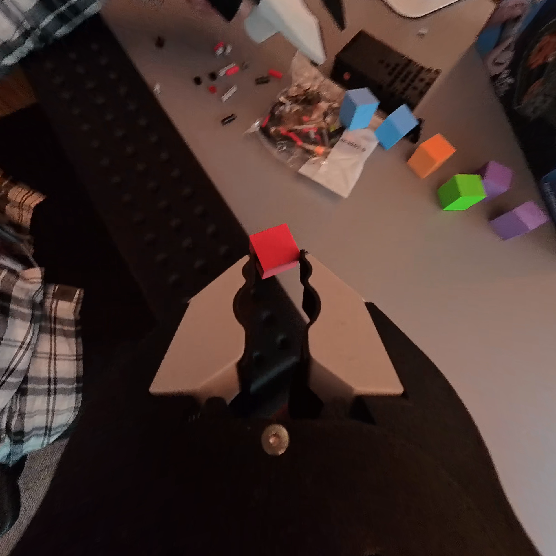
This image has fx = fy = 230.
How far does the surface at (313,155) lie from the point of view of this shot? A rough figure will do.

roughly 25 centimetres

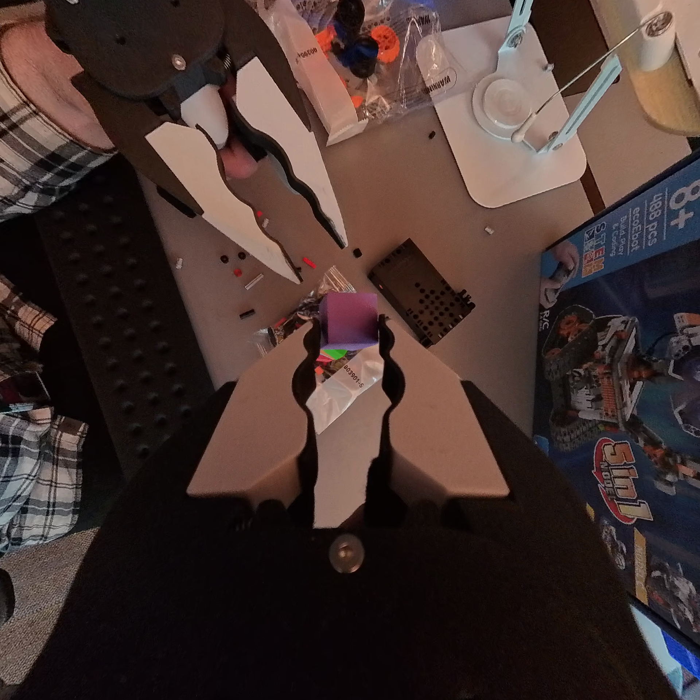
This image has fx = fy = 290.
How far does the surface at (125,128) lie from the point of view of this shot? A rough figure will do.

roughly 14 centimetres

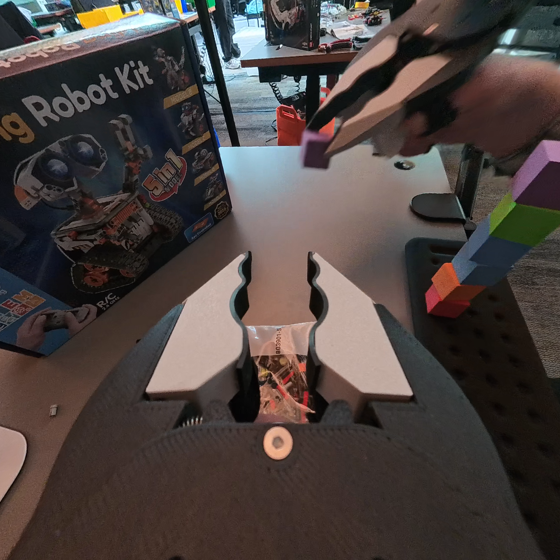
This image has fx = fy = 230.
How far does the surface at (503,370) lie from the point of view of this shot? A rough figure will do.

roughly 20 centimetres

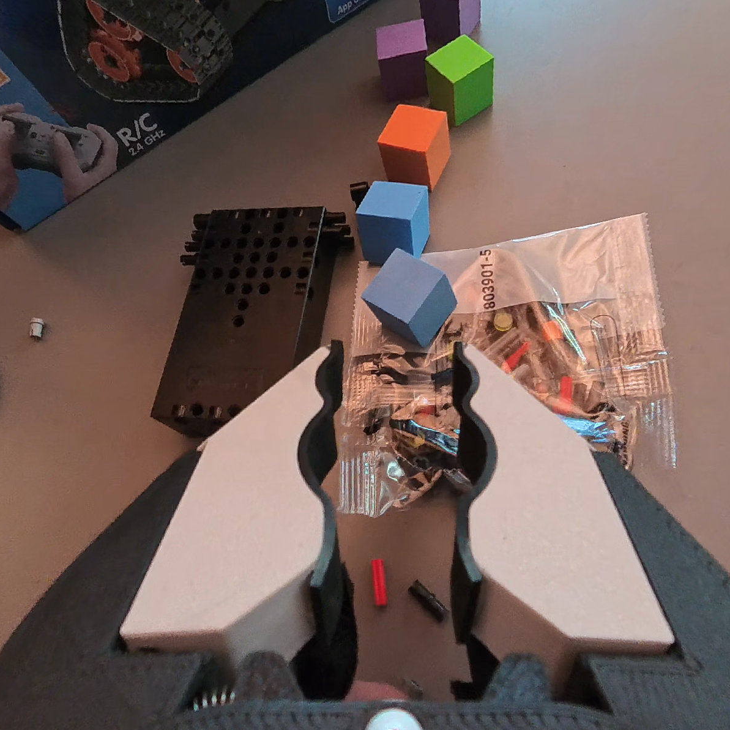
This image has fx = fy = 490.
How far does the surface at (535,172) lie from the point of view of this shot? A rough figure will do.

roughly 24 centimetres

